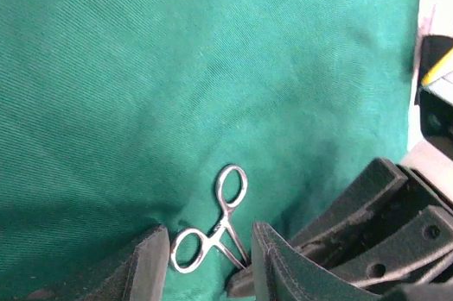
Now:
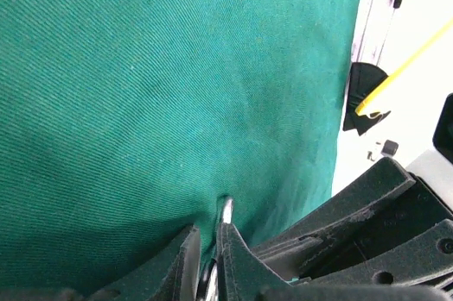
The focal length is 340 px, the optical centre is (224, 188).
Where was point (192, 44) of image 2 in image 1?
[249, 34]
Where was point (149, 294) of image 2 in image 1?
on the gripper
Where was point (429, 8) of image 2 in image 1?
out of view
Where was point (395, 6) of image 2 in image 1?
out of view
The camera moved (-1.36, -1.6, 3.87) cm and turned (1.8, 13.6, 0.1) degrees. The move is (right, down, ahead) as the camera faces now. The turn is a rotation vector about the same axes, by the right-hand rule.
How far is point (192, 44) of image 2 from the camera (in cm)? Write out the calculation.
Match in image 1: (249, 34)
Lens distortion: small
With the camera's turn undone = (249, 34) rotated by (-1.8, -13.6, -0.1) degrees = (168, 45)
Parallax in x = 168 - 192 = -24 px
Pixels from centre = 168 - 224 = -56 px
Depth = (focal length × move right - pixels from centre × move ahead) / parallax = (340 × (-1.36) - (-56) × 3.87) / (-24) = (-462.4 - (-216.72)) / (-24) = -245.68 / (-24) = 10.2 cm
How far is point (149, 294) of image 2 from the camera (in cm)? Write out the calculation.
Match in image 1: it moves with the camera, so can't triangulate
Estimated depth ≈ 7.2 cm
